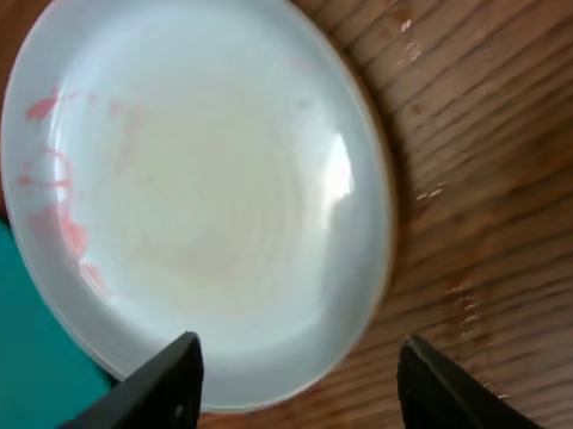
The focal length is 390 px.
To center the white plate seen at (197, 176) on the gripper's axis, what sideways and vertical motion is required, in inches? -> 1.8 inches to the left and 0.6 inches up, roughly.
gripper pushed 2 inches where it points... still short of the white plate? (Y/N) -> Y
